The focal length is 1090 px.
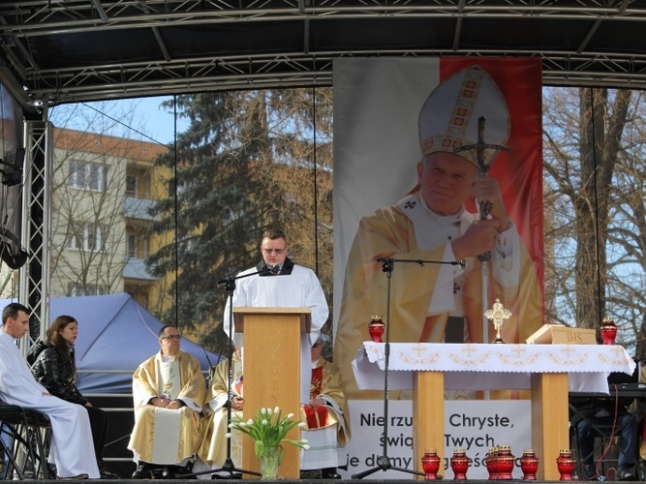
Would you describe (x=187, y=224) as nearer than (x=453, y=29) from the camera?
No

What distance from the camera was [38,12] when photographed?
8.91m

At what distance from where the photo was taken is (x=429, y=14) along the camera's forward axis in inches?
357

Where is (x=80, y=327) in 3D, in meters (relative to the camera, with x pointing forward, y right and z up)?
(11.68, -2.60, -0.92)

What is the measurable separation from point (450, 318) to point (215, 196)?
238 inches

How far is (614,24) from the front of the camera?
9.83 m

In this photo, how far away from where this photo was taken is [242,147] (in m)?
15.2

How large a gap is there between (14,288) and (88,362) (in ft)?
5.37

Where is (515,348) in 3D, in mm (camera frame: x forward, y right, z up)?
(6870, 1219, -677)

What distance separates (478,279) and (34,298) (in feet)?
13.5

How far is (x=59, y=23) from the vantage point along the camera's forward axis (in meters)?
8.85

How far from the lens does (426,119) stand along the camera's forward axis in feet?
33.5

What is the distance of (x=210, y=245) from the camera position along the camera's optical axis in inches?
605

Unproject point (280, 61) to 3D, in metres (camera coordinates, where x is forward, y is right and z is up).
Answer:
(10.19, -0.40, 1.69)

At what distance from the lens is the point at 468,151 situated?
10232 millimetres

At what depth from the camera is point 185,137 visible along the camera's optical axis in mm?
15289

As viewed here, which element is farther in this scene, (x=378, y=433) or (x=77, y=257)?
(x=77, y=257)

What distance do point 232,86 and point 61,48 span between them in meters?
1.63

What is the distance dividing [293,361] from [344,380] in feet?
11.0

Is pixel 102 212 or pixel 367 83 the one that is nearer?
pixel 367 83

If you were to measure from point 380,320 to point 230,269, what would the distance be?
8.02m
